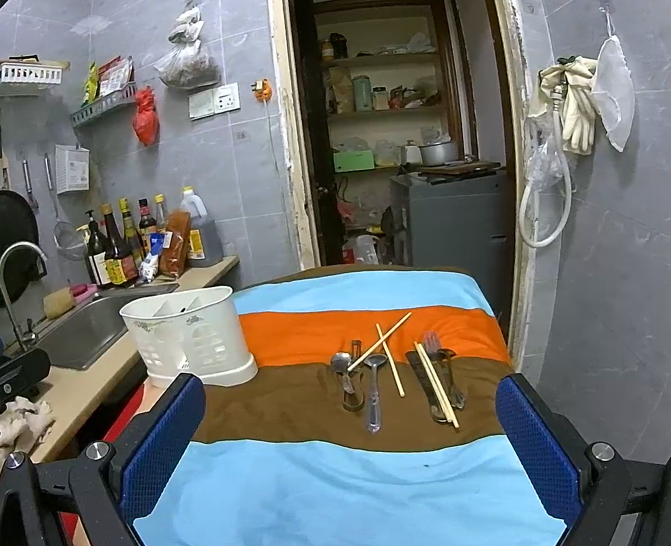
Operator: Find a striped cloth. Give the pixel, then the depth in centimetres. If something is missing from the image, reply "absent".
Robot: (345, 517), 23.9 cm
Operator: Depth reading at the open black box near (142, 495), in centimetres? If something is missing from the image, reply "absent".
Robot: absent
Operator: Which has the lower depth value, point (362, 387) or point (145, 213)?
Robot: point (362, 387)
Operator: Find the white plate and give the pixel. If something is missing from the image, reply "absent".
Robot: absent
